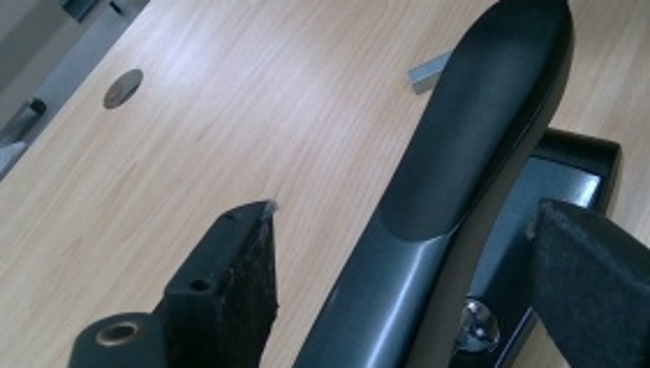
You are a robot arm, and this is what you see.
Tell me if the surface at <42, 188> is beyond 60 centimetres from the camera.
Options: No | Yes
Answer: No
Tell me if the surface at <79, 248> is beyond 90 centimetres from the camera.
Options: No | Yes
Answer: No
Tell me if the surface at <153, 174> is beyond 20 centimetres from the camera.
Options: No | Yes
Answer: Yes
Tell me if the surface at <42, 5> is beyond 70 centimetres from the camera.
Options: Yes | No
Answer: Yes
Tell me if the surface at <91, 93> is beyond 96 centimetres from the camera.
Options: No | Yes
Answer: No
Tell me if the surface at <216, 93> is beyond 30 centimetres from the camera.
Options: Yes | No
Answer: Yes
